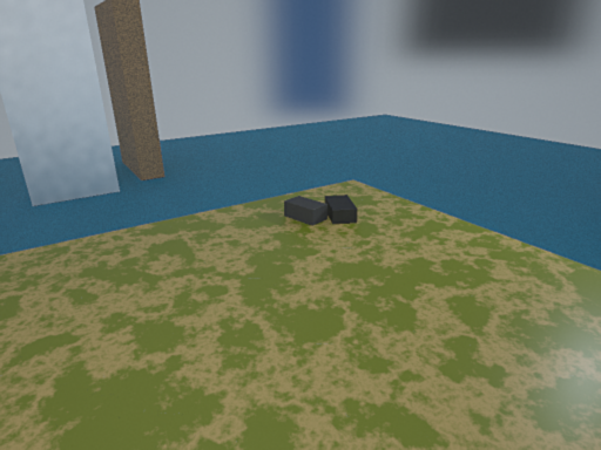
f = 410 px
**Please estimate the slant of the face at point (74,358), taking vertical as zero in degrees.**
Roughly 90 degrees.

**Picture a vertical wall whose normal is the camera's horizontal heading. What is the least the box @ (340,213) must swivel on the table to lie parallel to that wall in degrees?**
Roughly 83 degrees.

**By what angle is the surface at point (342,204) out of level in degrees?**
Roughly 2 degrees.

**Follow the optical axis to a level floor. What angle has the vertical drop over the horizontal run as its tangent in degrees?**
Roughly 23 degrees.

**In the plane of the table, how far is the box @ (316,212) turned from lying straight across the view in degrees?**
Roughly 43 degrees.

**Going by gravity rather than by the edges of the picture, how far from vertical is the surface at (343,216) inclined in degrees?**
Roughly 1 degree.

